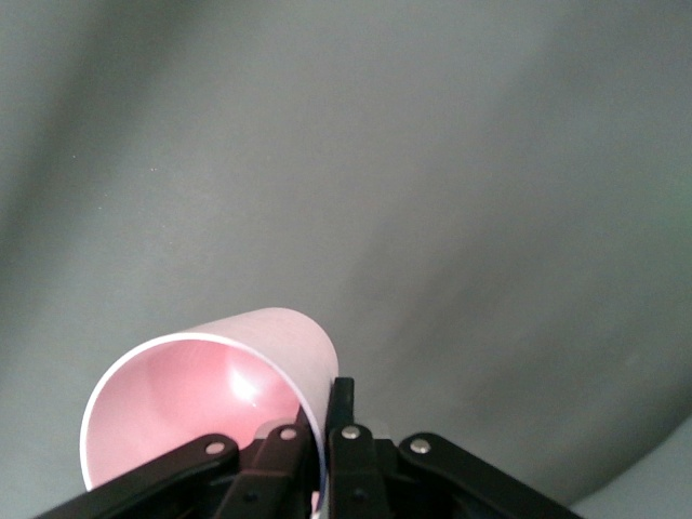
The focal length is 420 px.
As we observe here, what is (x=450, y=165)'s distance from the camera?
566mm

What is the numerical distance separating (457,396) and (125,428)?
2.082ft

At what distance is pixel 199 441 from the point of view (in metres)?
0.114

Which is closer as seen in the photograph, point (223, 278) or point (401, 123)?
point (401, 123)

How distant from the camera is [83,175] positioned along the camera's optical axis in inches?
22.71

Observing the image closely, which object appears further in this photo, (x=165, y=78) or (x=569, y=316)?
(x=569, y=316)

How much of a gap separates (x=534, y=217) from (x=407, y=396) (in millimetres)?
350

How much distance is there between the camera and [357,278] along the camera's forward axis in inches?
24.63

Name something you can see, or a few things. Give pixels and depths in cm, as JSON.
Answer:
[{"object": "cup", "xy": [205, 389], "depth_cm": 19.9}]

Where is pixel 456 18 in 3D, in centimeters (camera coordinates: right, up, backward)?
(13.1, 29.4, -50.3)

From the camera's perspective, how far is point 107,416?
139mm

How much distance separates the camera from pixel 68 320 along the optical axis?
659mm

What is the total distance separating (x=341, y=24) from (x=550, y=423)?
702 mm

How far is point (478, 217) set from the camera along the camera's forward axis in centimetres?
59.1

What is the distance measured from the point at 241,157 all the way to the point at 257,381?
42.0cm

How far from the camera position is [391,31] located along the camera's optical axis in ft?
1.670

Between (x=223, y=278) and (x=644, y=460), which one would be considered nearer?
(x=223, y=278)

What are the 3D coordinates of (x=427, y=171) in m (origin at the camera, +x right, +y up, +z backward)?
(0.107, 0.122, -0.569)
